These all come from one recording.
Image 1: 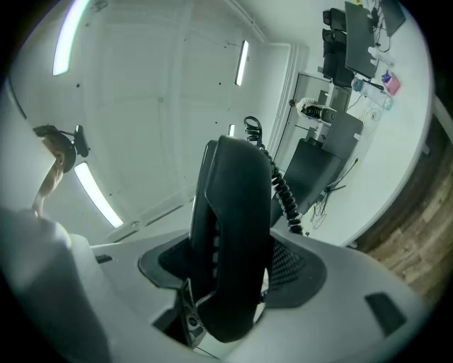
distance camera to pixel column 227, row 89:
2.6 metres
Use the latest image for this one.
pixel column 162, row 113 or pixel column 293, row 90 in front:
Pixel column 162, row 113
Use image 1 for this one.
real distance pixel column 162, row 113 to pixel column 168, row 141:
0.6 metres
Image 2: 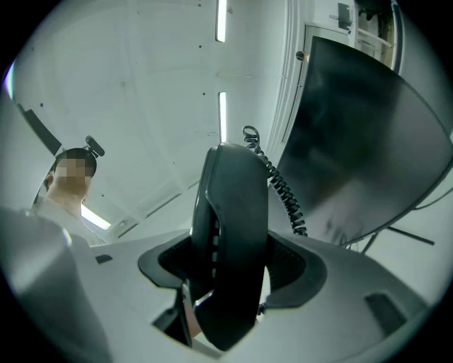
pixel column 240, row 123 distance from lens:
3.6 metres
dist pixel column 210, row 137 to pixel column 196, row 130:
0.6 metres
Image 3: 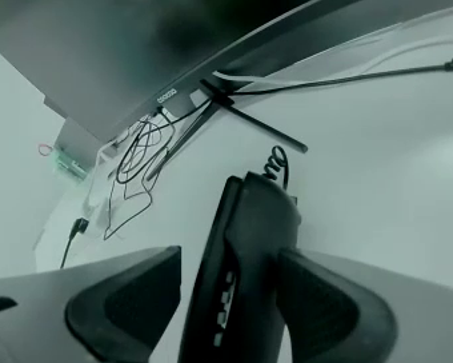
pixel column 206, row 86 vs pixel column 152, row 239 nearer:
Pixel column 152, row 239
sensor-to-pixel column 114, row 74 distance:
0.3 metres
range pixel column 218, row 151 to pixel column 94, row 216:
0.4 metres
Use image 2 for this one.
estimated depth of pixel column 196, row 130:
2.6 metres
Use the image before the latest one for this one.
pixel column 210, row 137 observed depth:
3.1 metres
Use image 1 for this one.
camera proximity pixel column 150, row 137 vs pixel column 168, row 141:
Pixel column 150, row 137
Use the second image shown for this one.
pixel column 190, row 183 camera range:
3.4 metres
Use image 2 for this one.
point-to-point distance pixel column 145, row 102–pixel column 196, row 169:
2.3 metres
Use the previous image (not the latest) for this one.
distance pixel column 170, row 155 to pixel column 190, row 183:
1.3 metres
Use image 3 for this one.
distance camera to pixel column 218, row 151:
0.3 metres
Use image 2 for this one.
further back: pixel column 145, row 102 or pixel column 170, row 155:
Pixel column 170, row 155
